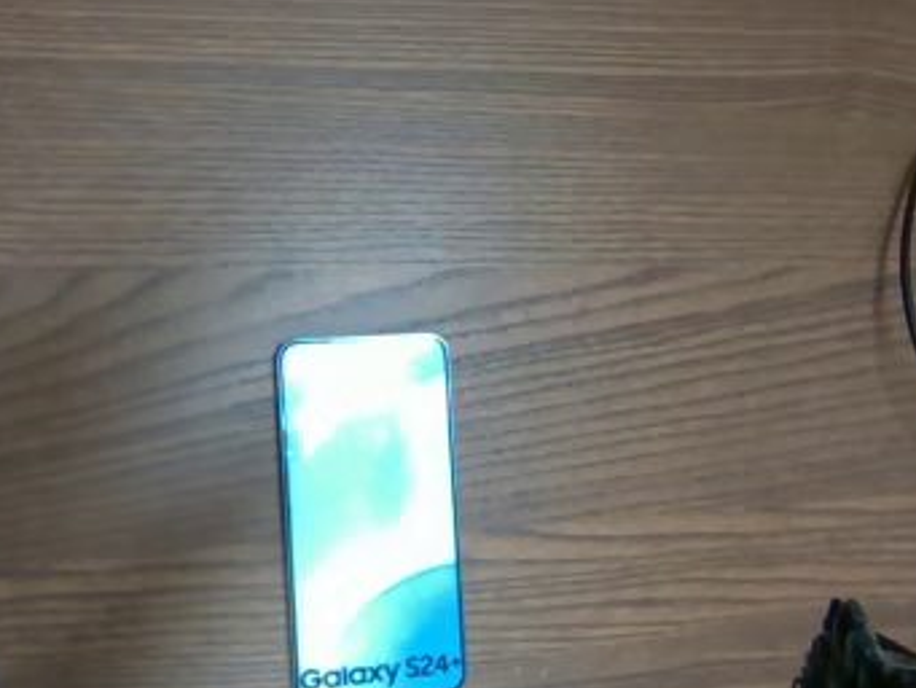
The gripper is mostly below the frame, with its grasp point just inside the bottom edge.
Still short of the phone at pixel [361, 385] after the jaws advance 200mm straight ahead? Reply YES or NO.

YES.

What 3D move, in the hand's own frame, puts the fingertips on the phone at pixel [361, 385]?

18mm left, 106mm down and 264mm forward.

